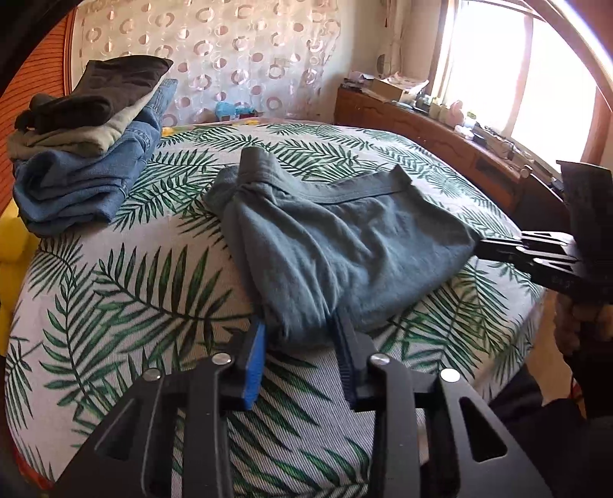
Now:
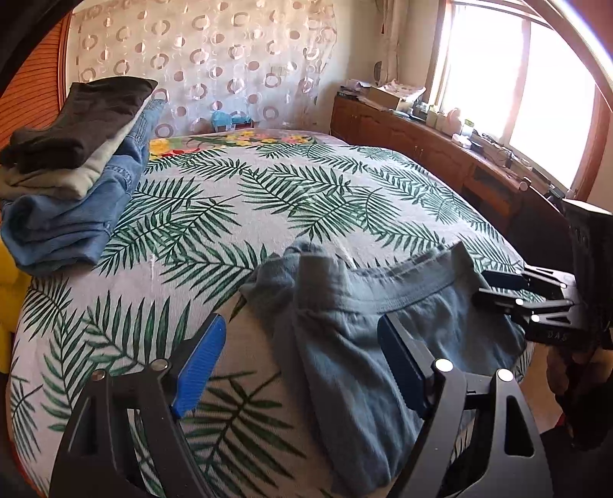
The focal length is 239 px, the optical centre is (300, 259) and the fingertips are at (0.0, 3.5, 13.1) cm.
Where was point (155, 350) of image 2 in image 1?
[170, 293]
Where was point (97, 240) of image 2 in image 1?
[113, 197]
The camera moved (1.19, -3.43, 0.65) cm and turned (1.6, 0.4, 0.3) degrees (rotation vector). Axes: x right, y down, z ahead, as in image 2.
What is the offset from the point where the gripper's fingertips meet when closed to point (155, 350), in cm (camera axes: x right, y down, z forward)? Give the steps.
In image 1: (170, 293)
Lens distortion: too large to triangulate
Depth by eye ≈ 12.8 cm
Right of the camera ≈ -9.6 cm
Down from the camera ≈ 6.1 cm
Offset = (right, down, depth) − fingertips = (-9.6, 6.1, 12.8) − (0.0, 3.5, 13.1) = (-9.6, 2.6, -0.3) cm
If I closed now, would that point be between the fingertips? no
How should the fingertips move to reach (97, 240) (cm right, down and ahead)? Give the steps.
In image 1: (113, 197)
Lens distortion: too large to triangulate
Depth by eye ≈ 15.6 cm
Right of the camera ≈ -18.4 cm
Down from the camera ≈ -1.7 cm
Offset = (right, down, depth) − fingertips = (-18.4, -1.7, 15.6) − (0.0, 3.5, 13.1) = (-18.4, -5.2, 2.5) cm
If I closed now, would that point be between the fingertips? no
